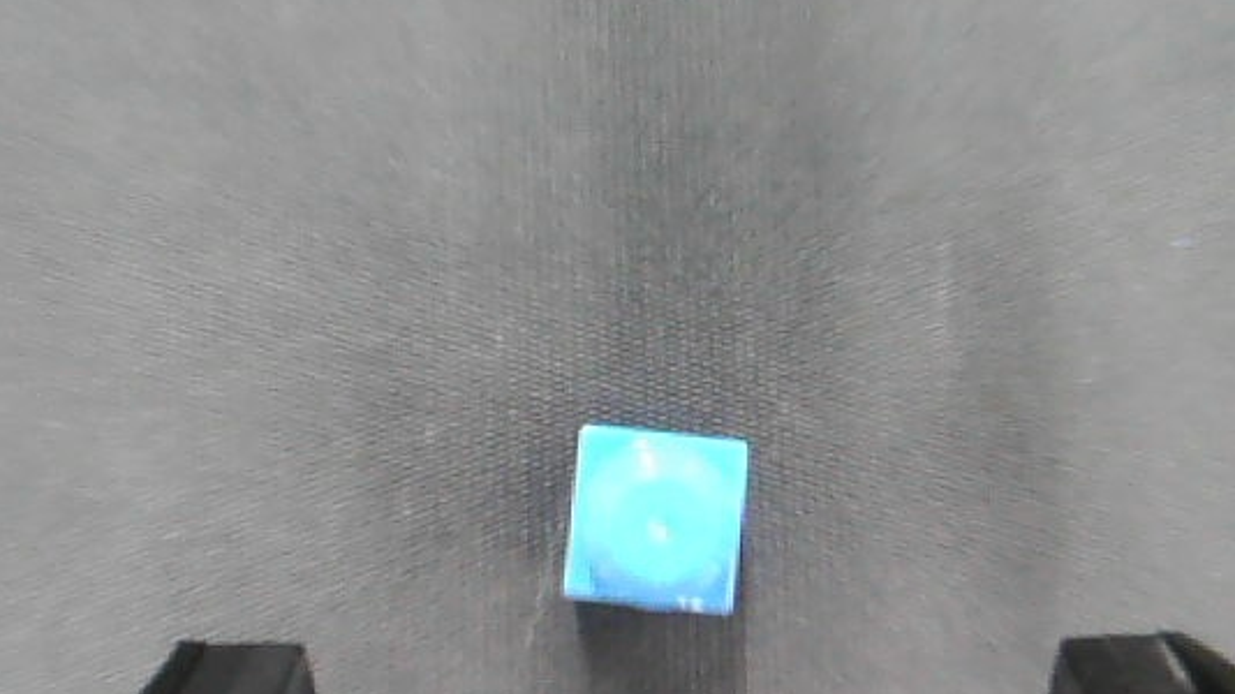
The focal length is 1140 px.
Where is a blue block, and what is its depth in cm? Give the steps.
Location: (655, 496)
Opposite edges: (647, 609), (665, 434)
Size in the image = √((665 − 647)² + (609 − 434)²) = 176 px
Physical size ≈ 3.3 cm
Depth = focal length × physical size ÷ size in the image = 1140 × 3.3 ÷ 176 = 21.4 cm
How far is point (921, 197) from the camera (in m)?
0.27
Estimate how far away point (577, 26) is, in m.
0.26
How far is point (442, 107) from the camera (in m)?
0.26
